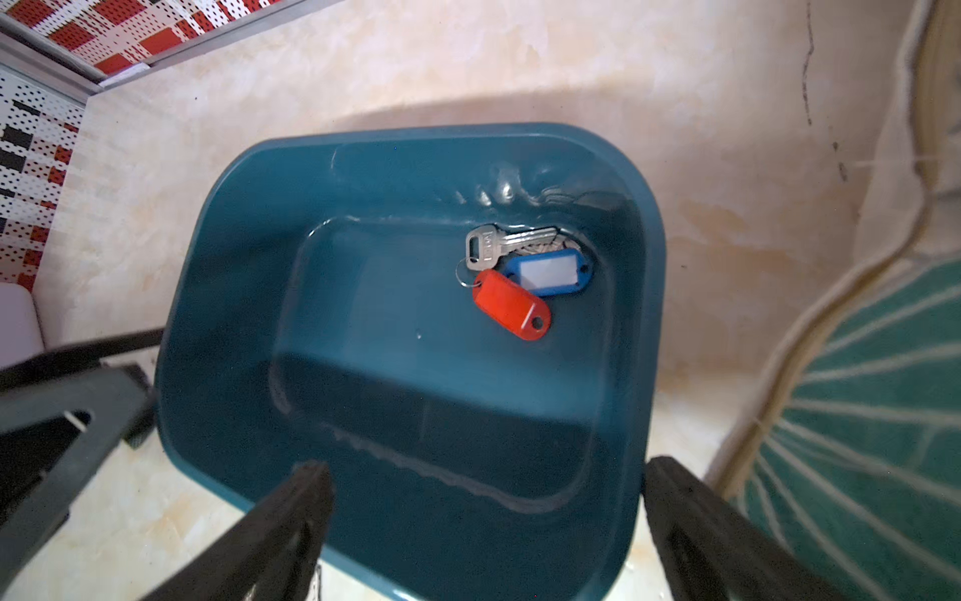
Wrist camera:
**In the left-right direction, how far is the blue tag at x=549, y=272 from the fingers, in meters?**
Just about 0.032 metres right.

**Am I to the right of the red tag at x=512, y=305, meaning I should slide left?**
no

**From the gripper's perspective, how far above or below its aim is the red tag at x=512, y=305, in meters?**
Roughly 0.006 metres up.

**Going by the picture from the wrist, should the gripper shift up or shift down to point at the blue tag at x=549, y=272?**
Up in the wrist-cam view.

